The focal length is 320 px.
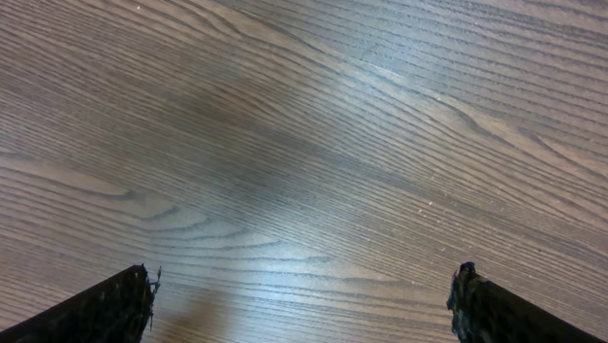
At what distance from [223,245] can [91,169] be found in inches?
4.93

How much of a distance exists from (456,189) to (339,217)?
0.335 ft

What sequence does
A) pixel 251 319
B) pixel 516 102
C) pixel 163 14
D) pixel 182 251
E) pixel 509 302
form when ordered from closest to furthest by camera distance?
pixel 509 302
pixel 163 14
pixel 516 102
pixel 182 251
pixel 251 319

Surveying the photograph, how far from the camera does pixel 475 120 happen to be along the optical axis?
250mm

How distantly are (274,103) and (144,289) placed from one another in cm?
17.7

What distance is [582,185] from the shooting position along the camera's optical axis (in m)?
0.27

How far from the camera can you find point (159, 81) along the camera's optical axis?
23.9cm

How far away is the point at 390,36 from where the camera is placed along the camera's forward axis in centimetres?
23.2

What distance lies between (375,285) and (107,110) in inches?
10.79

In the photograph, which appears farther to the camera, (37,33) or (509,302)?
(37,33)

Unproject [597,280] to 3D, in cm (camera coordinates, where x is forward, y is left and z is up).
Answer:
(29.6, -28.1, -10.4)

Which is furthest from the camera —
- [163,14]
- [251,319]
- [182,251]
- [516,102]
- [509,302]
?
[251,319]

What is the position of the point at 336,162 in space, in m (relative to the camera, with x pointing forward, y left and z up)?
(0.259, -0.026, 0.007)

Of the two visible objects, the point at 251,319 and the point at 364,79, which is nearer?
the point at 364,79

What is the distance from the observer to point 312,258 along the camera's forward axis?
0.936 feet

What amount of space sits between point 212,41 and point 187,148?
0.08m

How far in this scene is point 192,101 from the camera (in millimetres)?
244

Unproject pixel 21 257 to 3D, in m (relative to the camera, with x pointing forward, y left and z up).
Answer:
(0.281, 0.254, -0.077)

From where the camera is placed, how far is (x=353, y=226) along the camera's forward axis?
0.907 feet

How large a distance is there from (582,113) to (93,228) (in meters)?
0.42

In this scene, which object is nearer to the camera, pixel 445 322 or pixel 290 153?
pixel 290 153

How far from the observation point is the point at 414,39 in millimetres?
233

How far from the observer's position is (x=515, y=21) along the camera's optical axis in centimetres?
23.0
